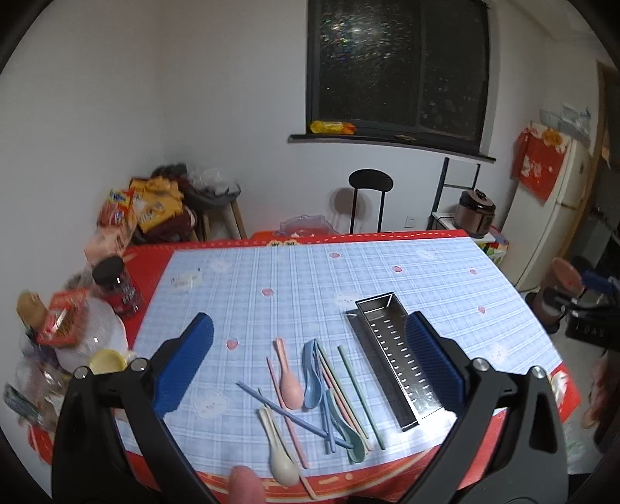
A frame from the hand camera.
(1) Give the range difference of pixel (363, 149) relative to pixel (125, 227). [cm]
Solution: 64.2
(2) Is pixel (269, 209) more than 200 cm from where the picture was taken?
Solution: no
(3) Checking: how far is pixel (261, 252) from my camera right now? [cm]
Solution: 69.0
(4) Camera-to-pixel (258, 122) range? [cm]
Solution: 115.4
